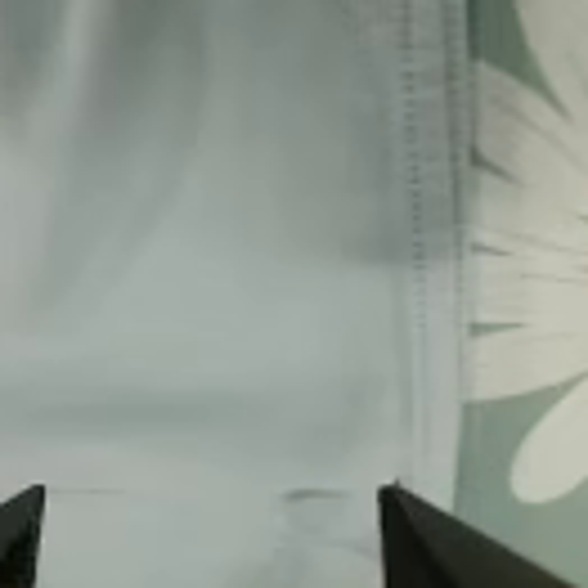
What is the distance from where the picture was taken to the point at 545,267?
0.183 m

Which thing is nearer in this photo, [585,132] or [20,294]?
[585,132]

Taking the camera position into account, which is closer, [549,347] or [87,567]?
[549,347]

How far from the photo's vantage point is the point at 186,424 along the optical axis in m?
0.236

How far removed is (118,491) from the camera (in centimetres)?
25.5

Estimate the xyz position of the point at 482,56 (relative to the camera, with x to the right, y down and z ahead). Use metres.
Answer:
(0.030, -0.039, 0.171)

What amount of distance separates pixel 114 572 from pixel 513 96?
166 millimetres

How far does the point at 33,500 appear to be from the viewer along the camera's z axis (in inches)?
7.09

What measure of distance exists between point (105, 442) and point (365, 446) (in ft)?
0.224

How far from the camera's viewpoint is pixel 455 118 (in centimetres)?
17.8

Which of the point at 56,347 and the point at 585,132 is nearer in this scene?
the point at 585,132

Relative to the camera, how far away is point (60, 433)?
254 mm

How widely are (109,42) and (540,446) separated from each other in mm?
114

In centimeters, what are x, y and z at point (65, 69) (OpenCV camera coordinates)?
(-4.7, -4.6, 20.8)

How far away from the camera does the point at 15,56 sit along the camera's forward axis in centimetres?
21.1

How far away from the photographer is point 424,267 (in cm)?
19.3

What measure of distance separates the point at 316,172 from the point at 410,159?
19 mm

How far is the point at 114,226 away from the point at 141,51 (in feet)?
0.129

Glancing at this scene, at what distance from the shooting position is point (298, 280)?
206 millimetres

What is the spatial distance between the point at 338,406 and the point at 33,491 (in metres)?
0.066

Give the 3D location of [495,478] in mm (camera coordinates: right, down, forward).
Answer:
(40, 37, 207)
